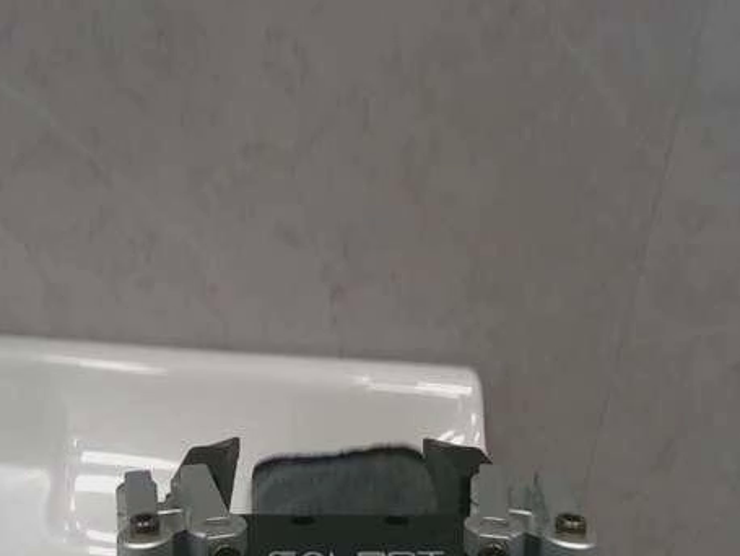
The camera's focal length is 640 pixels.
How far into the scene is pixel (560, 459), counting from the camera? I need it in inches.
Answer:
15.1 in
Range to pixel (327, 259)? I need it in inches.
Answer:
13.1 in
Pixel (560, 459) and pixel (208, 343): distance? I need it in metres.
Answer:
0.217 m
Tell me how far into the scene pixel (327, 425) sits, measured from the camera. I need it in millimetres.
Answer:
332 mm
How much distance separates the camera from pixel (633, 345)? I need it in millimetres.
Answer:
361 mm
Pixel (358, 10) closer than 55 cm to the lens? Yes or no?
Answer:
Yes
